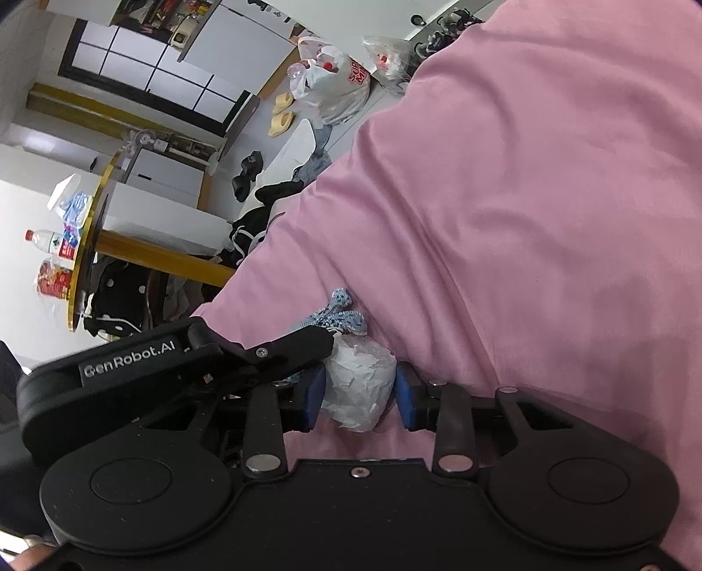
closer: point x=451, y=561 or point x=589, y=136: Point x=451, y=561.
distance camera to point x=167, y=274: 132 centimetres.
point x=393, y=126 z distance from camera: 19 centimetres.
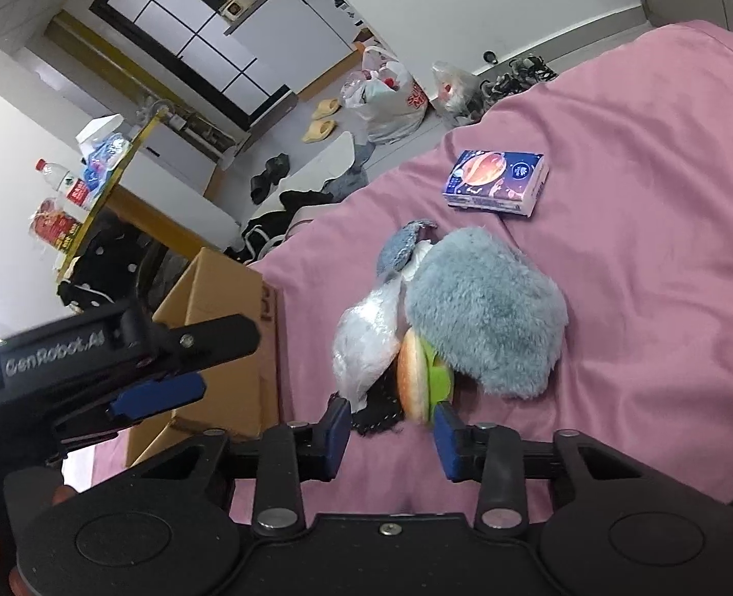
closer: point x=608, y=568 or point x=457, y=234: Point x=608, y=568.
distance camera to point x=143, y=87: 222 centimetres.
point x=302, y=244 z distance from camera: 40 centimetres.
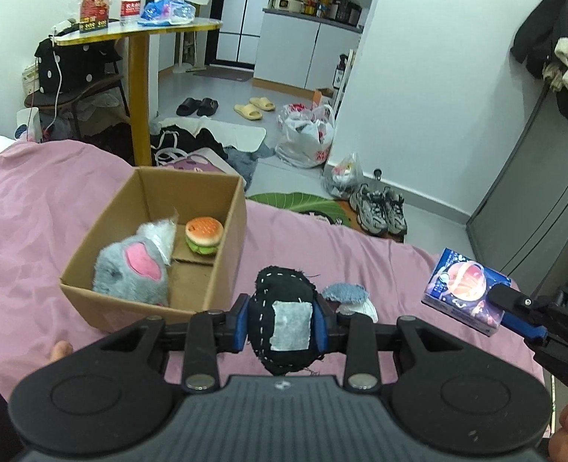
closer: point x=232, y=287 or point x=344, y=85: Point x=232, y=287.
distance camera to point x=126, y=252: 24 centimetres.
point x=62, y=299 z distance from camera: 25 centimetres.
